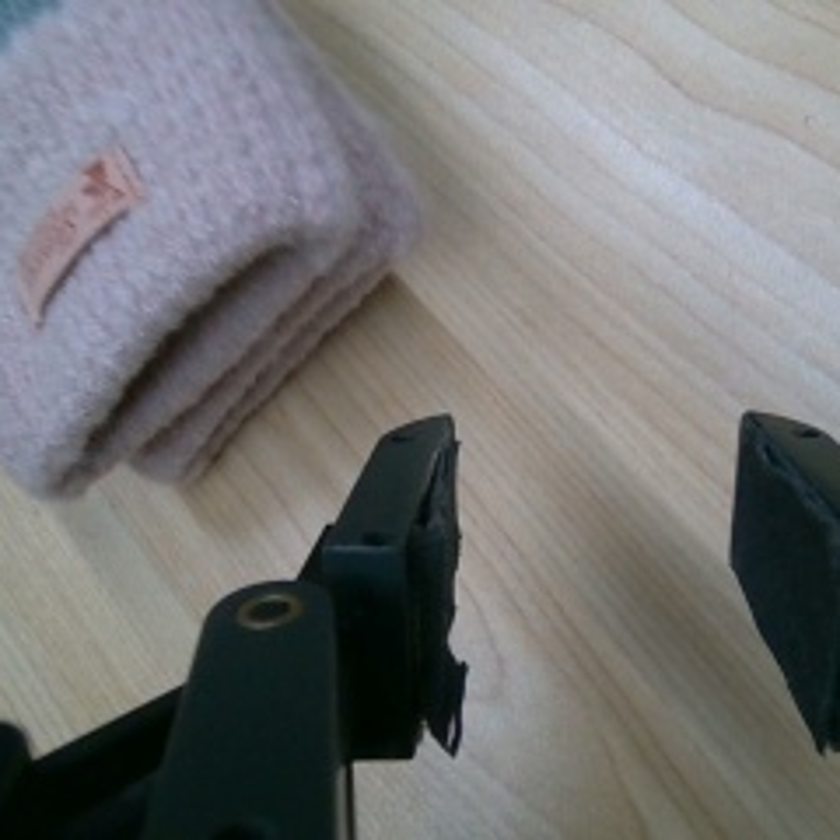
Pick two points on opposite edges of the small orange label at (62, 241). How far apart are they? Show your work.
True size: about 2.8 cm
Edge pixels: (21, 293), (127, 163)
Size in pixels = sqrt((127 - 21)^2 + (293 - 163)^2) = 168 px
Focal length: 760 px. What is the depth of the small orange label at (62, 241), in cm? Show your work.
Distance from the camera = focal length * true size / size in pixels = 760 * 2.8 / 168 = 12.7 cm
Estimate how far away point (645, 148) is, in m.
0.156
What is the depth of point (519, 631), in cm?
13.9
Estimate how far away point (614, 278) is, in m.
0.151
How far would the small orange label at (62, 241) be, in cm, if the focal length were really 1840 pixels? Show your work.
Distance from the camera = focal length * true size / size in pixels = 1840 * 2.8 / 168 = 30.7 cm
